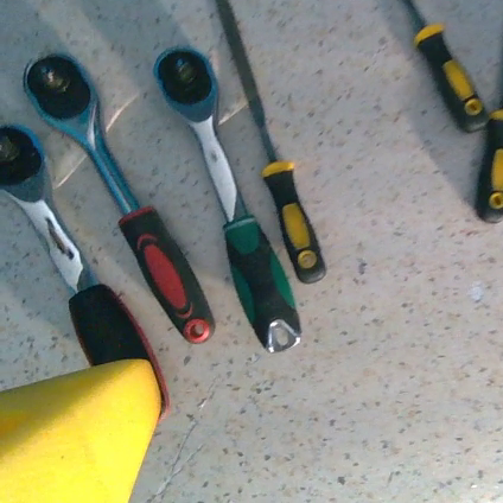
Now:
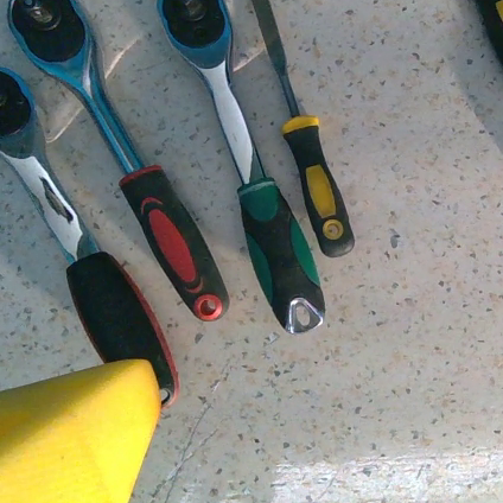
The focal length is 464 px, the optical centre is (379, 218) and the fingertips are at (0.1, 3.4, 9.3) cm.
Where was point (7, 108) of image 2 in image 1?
[20, 159]
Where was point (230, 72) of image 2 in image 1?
[217, 125]
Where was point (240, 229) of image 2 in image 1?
[225, 261]
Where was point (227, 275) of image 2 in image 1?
[213, 302]
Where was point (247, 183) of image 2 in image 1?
[231, 220]
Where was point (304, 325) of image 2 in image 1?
[282, 345]
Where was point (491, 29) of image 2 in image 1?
[441, 84]
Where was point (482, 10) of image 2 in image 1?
[433, 68]
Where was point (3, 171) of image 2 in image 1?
[13, 214]
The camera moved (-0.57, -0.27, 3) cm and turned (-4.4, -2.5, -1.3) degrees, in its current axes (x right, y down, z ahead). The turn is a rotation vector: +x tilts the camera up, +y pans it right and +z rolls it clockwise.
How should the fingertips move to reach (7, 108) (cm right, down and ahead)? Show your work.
In image 1: (20, 159)
Lens distortion: small
With the camera's turn undone = (20, 159) rotated by (4.4, 2.5, 1.3) degrees = (49, 117)
Shift in x = 49 - 7 = 42 px
Pixels from centre = 49 - 379 = -330 px
Depth = (focal length · move right - pixels from centre · move ahead) / shift = (464 · (-0.57) - (-330) · 3) / 42 = (-264.48 - (-990)) / 42 = 725.52 / 42 = 17.3 cm
Right of the camera ≈ -14.1 cm
Down from the camera ≈ -4.2 cm
From the fingertips = (right, down, depth) - fingertips = (-14.1, -4.2, 17.3) - (0.1, 3.4, 9.3) = (-14.2, -7.6, 8.0) cm
Between the fingers? no
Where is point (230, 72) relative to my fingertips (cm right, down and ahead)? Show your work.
In image 1: (217, 125)
Lens distortion: small, but the parallax is too slight for a reliable depth
Estimated depth ≈ 19.1 cm
Right of the camera = (x - centre x) · depth / focal length = (230 - 379) · 19.1 / 464 = -6.1 cm
Down from the camera = (y - centre y) · depth / focal length = (72 - 218) · 19.1 / 464 = -6.0 cm
From the fingertips = (right, down, depth) - fingertips = (-6.1, -6.0, 19.1) - (0.1, 3.4, 9.3) = (-6.2, -9.4, 9.8) cm
Between the fingers? no
